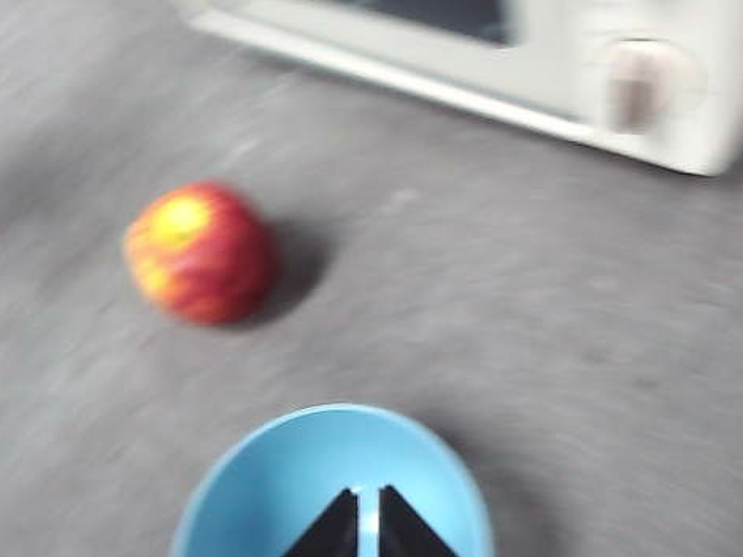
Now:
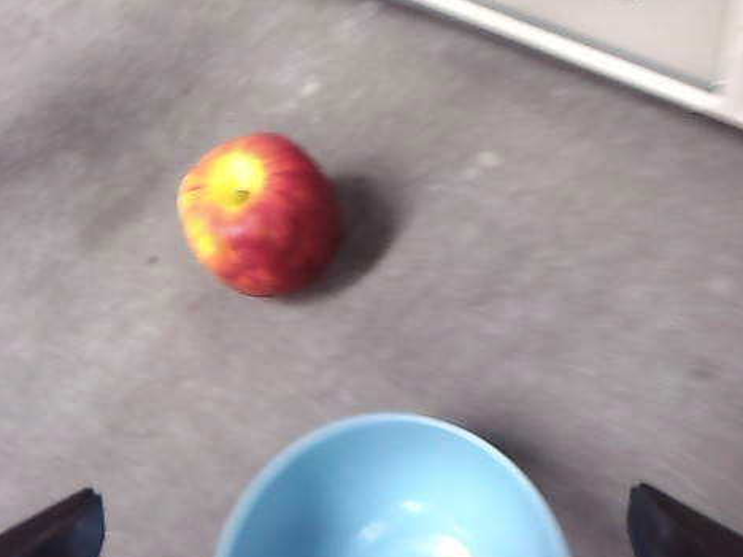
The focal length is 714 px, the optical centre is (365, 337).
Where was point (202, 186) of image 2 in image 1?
[147, 230]
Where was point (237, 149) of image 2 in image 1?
[177, 198]
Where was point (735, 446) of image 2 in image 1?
[626, 416]
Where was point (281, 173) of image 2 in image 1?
[218, 214]
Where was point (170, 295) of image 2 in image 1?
[125, 336]
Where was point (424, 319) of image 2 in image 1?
[356, 335]
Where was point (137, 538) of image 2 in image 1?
[102, 556]
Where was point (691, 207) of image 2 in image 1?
[576, 221]
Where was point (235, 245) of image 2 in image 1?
[179, 277]
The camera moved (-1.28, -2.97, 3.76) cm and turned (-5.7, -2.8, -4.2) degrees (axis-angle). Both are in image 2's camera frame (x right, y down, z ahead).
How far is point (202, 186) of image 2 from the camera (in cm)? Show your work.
Same point in image 1: (147, 230)
Lens distortion: small
With the camera's turn undone = (147, 230) rotated by (5.7, 2.8, 4.2) degrees = (191, 143)
Parallax in y = 143 - 186 = -43 px
Pixels from centre = 143 - 337 = -194 px
Depth = (focal length * move down - pixels from centre * move ahead) / parallax = (714 * (-2.97) - (-194) * 3.76) / (-43) = (-2120.58 - (-729.44)) / (-43) = -1391.14 / (-43) = 32.4 cm
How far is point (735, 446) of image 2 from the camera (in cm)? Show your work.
Same point in image 1: (626, 416)
Lens distortion: small
With the camera's turn undone = (626, 416) rotated by (5.7, 2.8, 4.2) degrees = (660, 366)
Parallax in y = 366 - 446 = -80 px
Pixels from centre = 366 - 337 = 29 px
Depth = (focal length * move down - pixels from centre * move ahead) / parallax = (714 * (-2.97) - 29 * 3.76) / (-80) = (-2120.58 - 109.04) / (-80) = -2229.62 / (-80) = 27.9 cm
